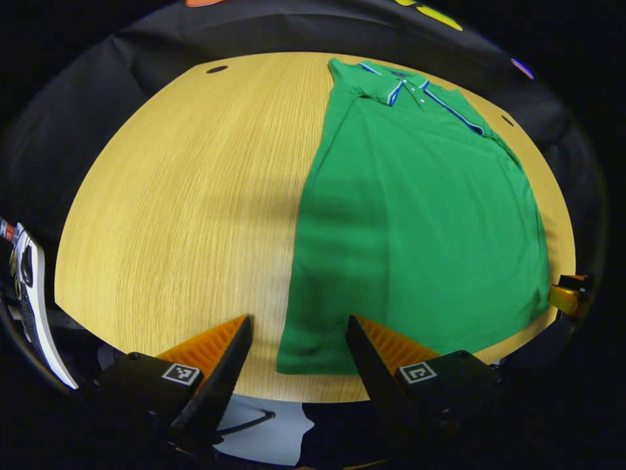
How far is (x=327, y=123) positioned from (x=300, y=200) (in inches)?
4.92

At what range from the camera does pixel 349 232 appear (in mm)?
168

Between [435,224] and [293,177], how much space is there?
0.144 meters

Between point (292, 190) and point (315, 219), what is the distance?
0.039 m

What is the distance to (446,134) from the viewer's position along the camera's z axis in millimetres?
219

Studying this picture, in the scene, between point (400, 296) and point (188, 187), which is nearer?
point (400, 296)

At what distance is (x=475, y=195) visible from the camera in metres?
0.185

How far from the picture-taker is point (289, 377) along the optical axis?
13.0 centimetres

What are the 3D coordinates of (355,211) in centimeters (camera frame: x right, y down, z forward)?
(3.6, -2.2, 17.4)

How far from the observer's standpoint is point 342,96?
0.235 m

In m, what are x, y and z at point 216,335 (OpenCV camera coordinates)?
(-0.061, 0.073, 0.109)

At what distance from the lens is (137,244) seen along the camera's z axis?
6.21 inches

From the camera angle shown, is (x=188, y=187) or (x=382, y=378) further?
(x=188, y=187)

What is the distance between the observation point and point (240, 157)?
0.196 m

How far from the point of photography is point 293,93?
0.253 metres

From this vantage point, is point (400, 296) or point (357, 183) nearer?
point (400, 296)

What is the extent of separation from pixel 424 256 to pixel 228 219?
176 millimetres
